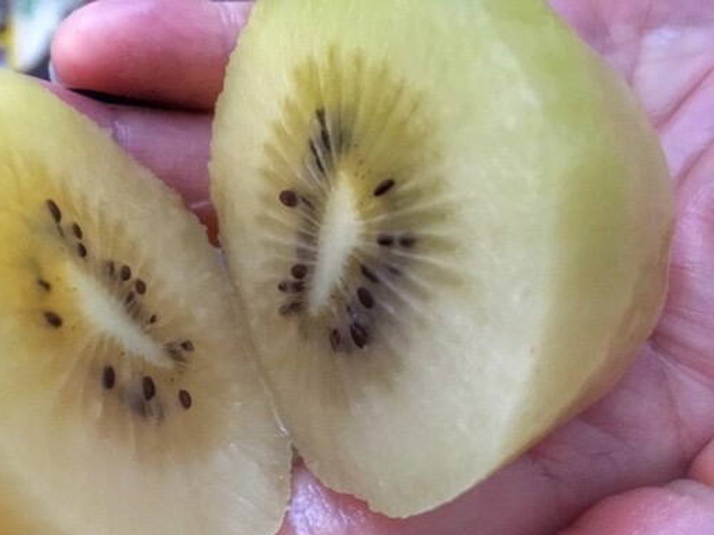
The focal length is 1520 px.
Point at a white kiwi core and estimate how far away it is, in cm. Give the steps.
Pixel: (335, 243)
Edge pixels: (316, 315), (346, 176)
Apparent size = √((346 - 316)² + (315 - 176)²) = 142 px
Physical size ≈ 1.3 cm
Depth = focal length × physical size / apparent size = 1520 × 1.3 / 142 = 13.9 cm
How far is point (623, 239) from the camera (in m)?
0.124
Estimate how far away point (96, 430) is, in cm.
12.9
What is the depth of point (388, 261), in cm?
13.5
